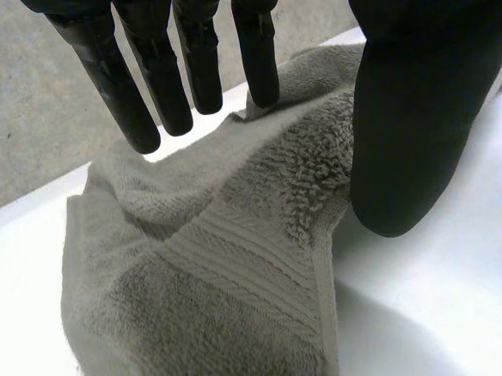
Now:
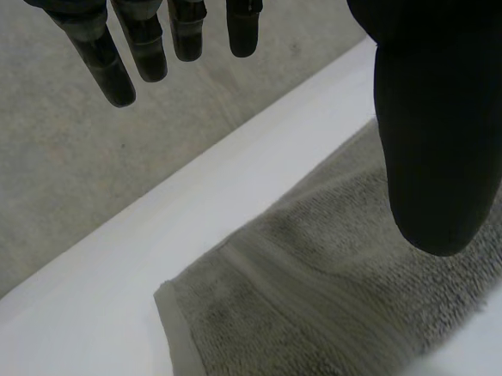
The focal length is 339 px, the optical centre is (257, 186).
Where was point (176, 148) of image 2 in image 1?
[74, 145]
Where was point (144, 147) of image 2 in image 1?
[36, 140]
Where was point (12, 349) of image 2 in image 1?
out of view
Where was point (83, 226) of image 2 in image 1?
out of view
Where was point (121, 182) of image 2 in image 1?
[3, 176]
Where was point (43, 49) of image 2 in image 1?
out of view
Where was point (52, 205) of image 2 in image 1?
out of view
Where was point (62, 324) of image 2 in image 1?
out of view
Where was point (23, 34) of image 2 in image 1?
out of view
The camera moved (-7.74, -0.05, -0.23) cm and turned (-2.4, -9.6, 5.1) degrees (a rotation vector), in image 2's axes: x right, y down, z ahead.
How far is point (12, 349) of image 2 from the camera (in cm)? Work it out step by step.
Same point in image 1: out of view, so can't triangulate
Depth ≈ 37.9 cm
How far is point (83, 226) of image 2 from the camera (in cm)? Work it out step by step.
Same point in image 1: out of view, so can't triangulate
Depth ≈ 63.2 cm
